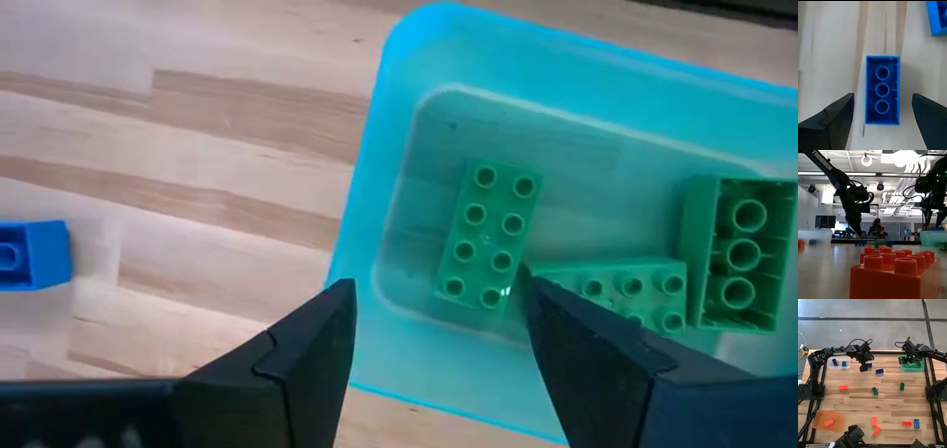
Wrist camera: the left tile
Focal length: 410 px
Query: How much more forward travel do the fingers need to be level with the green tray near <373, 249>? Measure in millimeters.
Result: 87 mm
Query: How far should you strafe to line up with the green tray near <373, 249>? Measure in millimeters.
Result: Left by 26 mm
